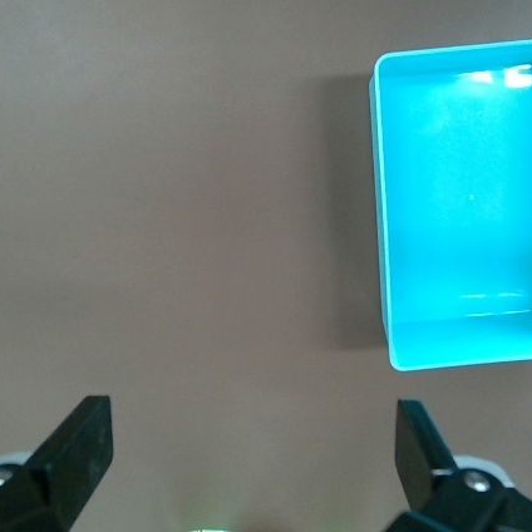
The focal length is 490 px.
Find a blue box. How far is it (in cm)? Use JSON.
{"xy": [503, 137], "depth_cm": 55.9}
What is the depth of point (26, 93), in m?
0.55
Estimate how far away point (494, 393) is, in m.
0.62
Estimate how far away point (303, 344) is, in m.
0.61
